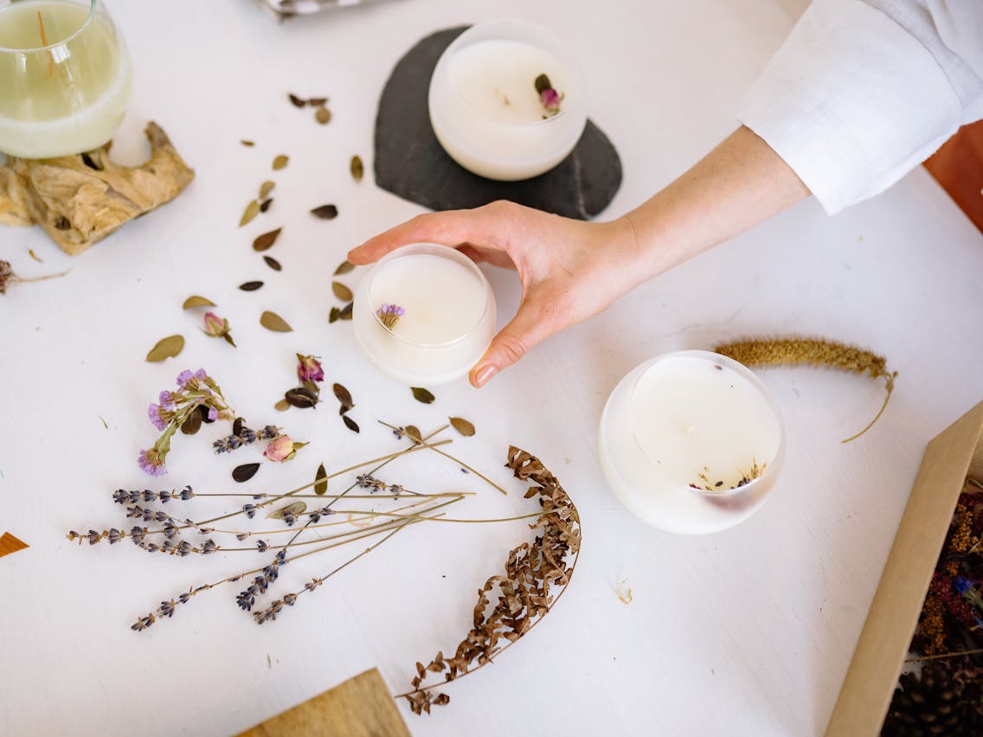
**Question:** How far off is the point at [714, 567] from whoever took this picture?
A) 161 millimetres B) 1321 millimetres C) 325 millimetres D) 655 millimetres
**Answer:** D

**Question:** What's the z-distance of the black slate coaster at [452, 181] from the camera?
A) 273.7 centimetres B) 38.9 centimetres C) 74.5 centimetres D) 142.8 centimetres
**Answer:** C

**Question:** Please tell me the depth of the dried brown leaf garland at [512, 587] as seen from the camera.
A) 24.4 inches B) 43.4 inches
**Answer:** A

